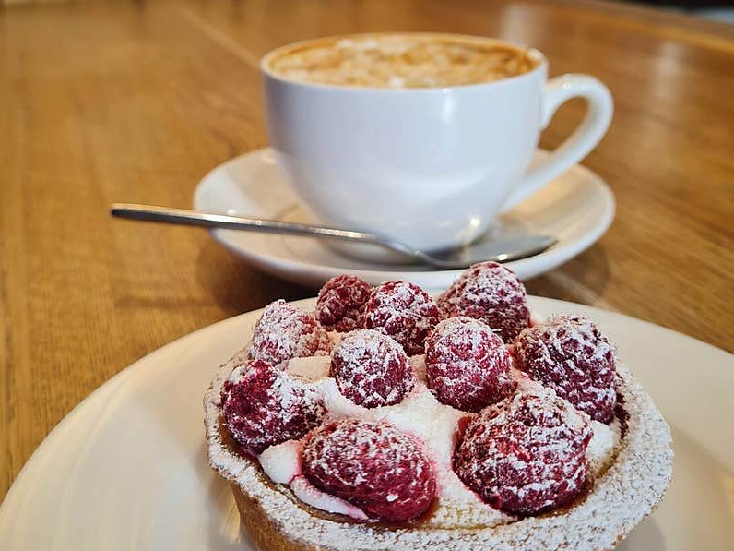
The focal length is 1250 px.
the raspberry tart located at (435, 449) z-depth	27.7 cm.
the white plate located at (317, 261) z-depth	39.8 cm.
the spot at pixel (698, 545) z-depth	28.2 cm.
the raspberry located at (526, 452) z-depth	26.4 cm.
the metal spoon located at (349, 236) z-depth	39.1 cm.
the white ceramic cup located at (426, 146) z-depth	38.5 cm.
